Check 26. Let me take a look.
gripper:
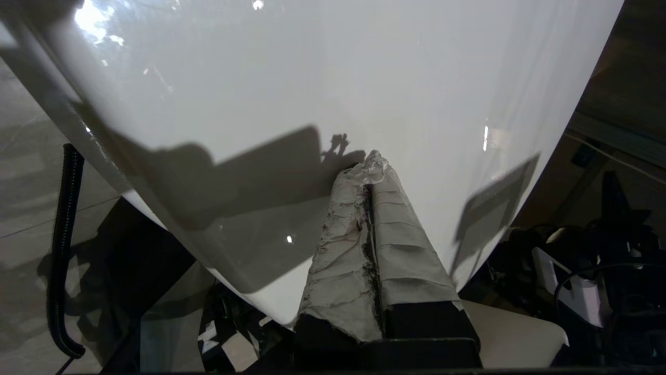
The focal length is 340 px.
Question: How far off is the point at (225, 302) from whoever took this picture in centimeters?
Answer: 62.9 centimeters.

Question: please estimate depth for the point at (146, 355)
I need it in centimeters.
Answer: 48.5 centimeters.

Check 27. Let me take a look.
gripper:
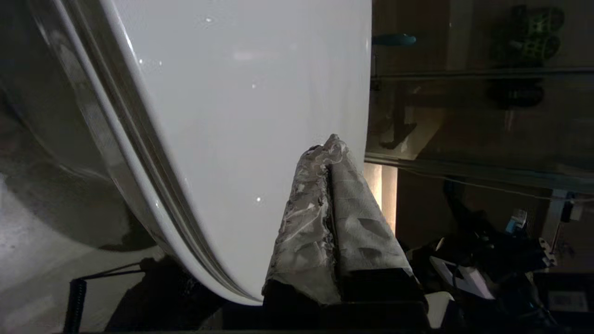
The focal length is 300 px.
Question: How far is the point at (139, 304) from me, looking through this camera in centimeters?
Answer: 67.6 centimeters.

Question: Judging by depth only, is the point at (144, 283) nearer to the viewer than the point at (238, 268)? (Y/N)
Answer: N.

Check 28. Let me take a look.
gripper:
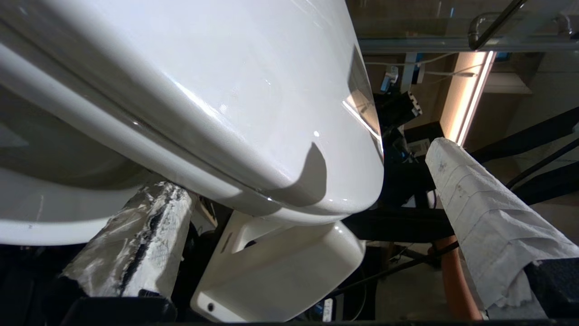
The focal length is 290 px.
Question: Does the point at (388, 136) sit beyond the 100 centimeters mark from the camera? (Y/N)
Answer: N.

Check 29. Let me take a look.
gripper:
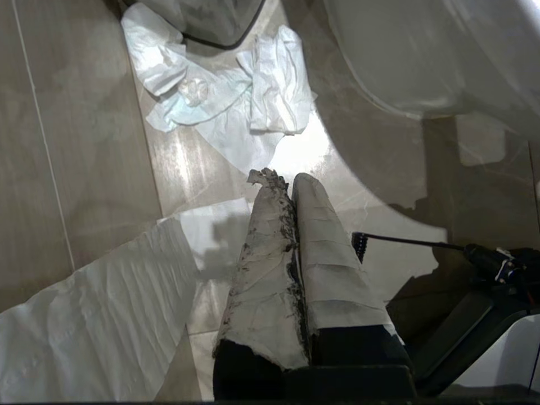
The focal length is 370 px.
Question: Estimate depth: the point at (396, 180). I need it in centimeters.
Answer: 68.2 centimeters.

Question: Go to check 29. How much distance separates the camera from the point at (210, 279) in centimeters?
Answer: 70.7 centimeters.

